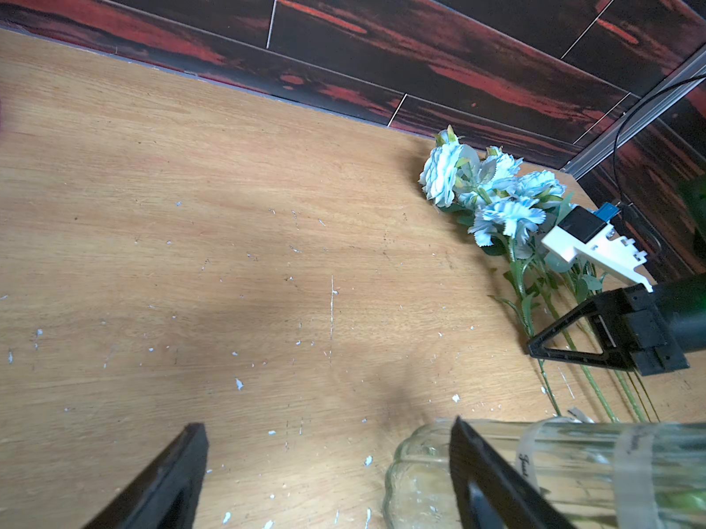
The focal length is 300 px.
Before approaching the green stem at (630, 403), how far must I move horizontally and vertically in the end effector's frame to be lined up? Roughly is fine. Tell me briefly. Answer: Go 14 inches to the right and 8 inches down.
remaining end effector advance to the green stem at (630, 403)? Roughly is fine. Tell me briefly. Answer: That'd be 7 inches.
